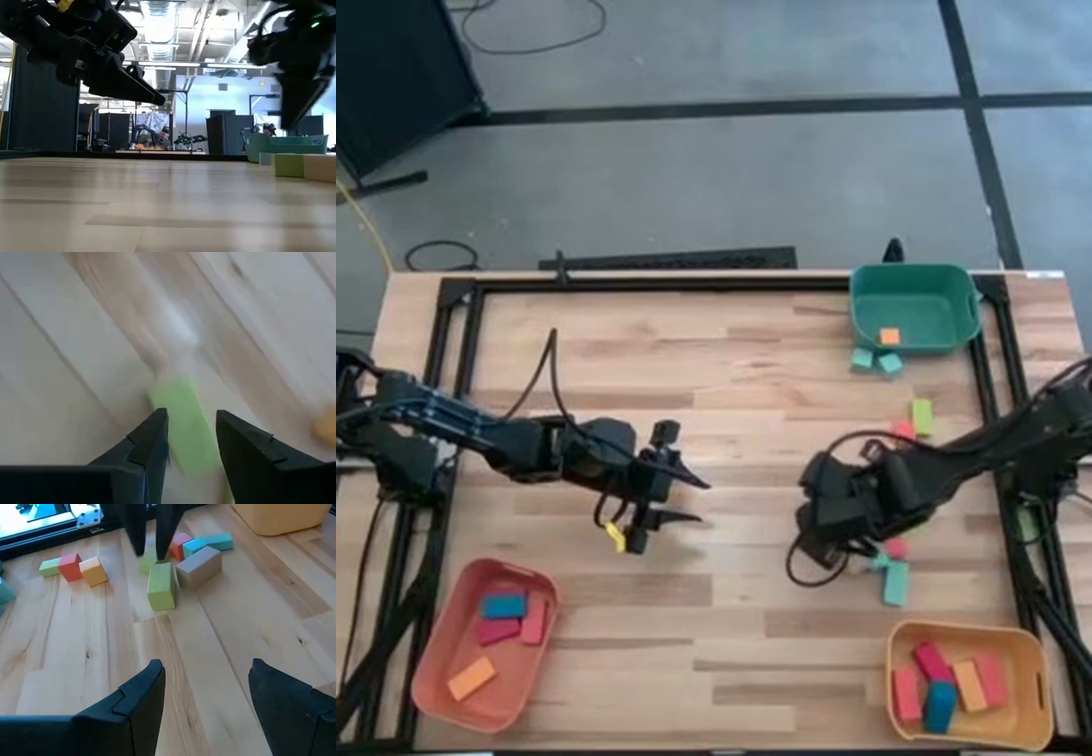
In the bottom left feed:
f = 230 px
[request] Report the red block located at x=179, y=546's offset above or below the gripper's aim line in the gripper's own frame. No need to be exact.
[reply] Up: 6 cm
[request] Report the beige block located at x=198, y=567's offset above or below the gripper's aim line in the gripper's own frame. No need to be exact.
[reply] Up: 3 cm
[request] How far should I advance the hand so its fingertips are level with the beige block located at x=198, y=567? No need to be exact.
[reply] 21 cm
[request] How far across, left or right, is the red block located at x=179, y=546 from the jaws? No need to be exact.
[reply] Left: 2 cm
